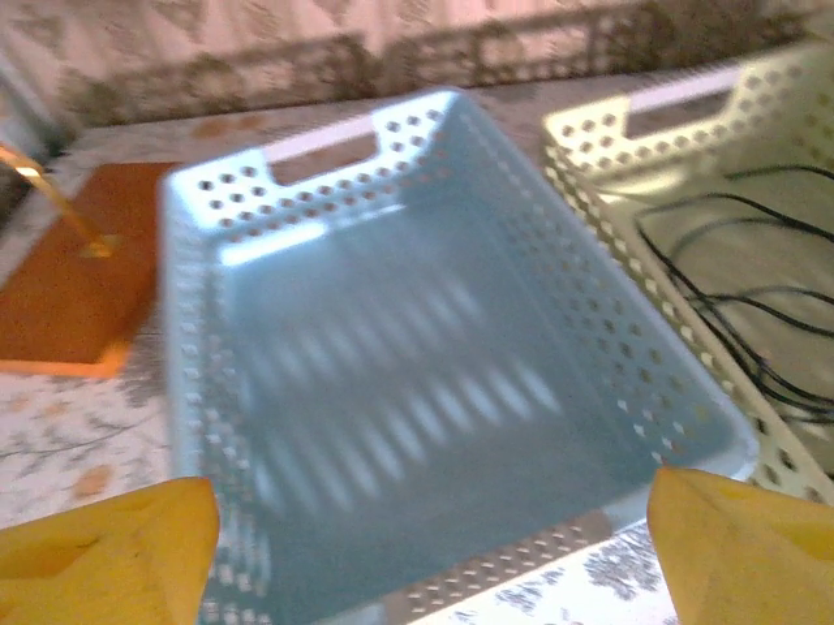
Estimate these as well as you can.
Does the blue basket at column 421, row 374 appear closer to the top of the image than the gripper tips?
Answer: yes
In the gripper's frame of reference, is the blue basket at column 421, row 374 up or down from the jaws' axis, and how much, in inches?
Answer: down 3.7
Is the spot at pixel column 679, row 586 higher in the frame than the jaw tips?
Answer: no
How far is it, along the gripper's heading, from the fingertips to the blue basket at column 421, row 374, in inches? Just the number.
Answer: 7.4
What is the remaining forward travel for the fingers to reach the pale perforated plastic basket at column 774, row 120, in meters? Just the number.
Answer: 0.316
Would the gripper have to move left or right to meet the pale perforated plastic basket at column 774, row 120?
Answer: right
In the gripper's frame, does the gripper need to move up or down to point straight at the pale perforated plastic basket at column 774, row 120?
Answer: up
